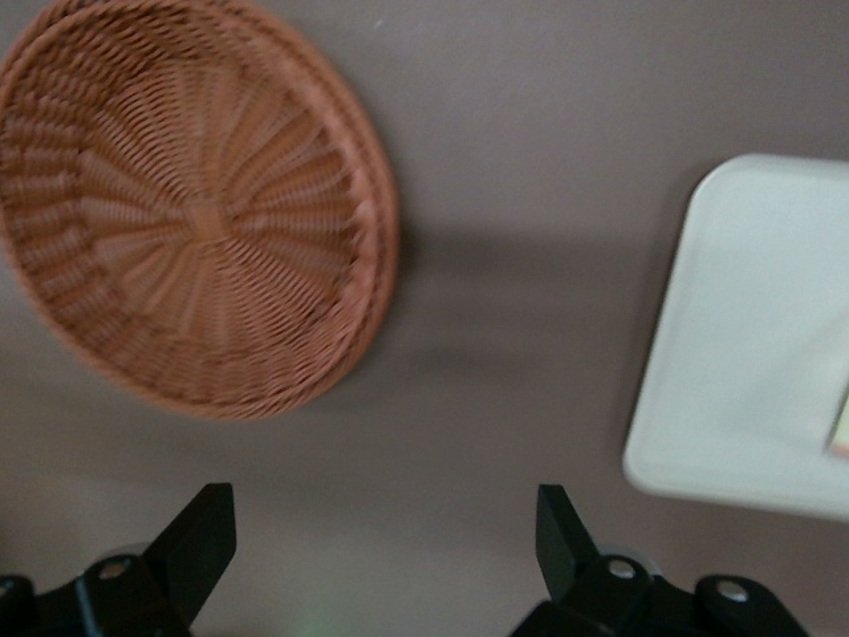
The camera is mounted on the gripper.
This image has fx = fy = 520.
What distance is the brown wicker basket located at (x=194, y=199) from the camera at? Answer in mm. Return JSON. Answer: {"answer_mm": 383}
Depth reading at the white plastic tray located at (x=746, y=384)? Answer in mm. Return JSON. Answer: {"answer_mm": 392}
